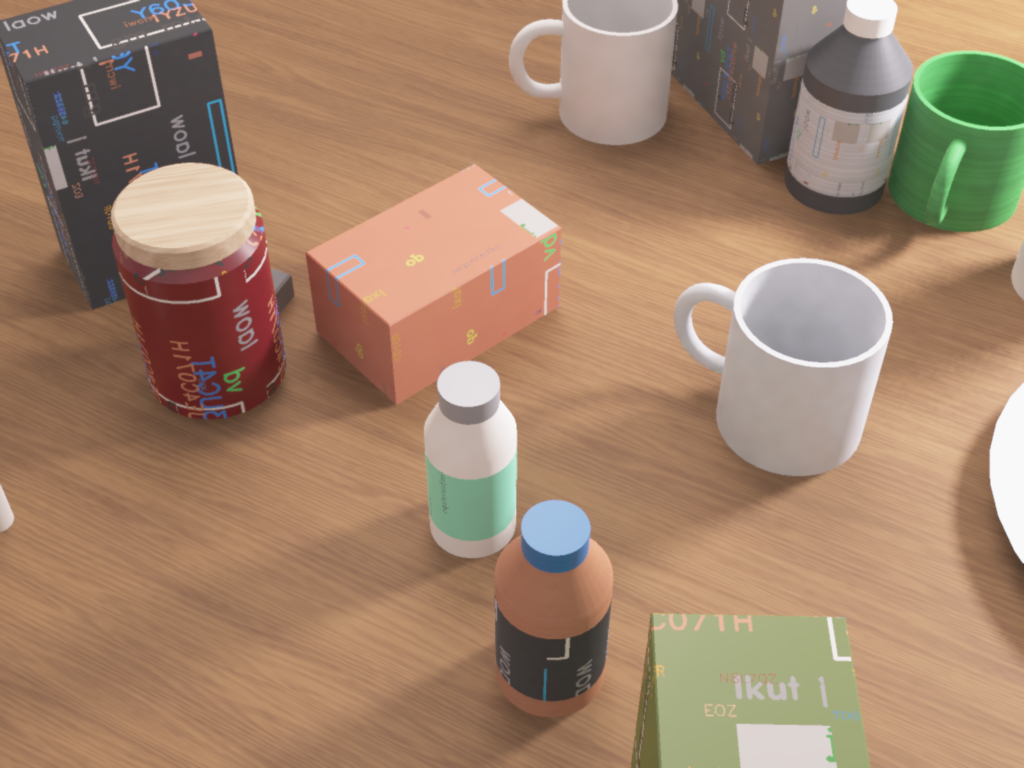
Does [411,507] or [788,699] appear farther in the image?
[411,507]

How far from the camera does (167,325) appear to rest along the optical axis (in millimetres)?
739

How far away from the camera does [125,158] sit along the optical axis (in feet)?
2.628

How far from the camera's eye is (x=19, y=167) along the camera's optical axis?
958mm

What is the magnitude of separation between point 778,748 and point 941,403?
0.352 meters

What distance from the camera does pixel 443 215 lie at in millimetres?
823

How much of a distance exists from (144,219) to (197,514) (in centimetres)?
16.0

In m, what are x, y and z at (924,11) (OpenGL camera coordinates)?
(0.325, 0.293, -1.095)

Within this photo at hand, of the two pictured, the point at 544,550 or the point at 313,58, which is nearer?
the point at 544,550

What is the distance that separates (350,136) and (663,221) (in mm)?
233

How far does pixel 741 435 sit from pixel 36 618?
38.5cm

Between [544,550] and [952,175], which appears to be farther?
[952,175]

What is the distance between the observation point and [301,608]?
2.334 ft

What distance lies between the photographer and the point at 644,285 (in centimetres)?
87.8

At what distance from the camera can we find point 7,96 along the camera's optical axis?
1.015m

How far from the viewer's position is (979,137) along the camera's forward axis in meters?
0.859

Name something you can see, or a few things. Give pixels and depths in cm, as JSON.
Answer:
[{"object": "bottle", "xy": [552, 612], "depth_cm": 60.9}, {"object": "box", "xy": [435, 281], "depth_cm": 78.4}]

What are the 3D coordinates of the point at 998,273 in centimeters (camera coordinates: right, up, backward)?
(31.0, 7.0, -88.6)
